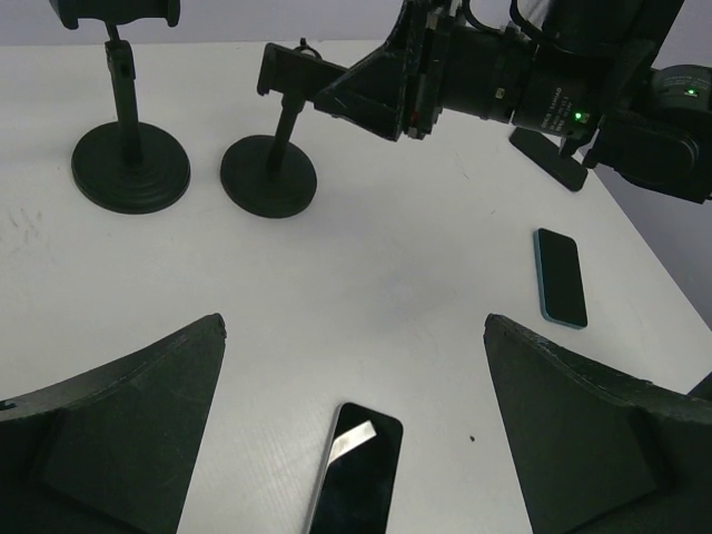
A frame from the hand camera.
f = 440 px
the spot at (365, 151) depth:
59.3 cm
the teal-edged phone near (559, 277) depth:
60.6 cm
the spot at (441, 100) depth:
31.1 cm
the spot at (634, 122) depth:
25.8 cm
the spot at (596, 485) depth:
7.9 cm
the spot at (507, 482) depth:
45.1 cm
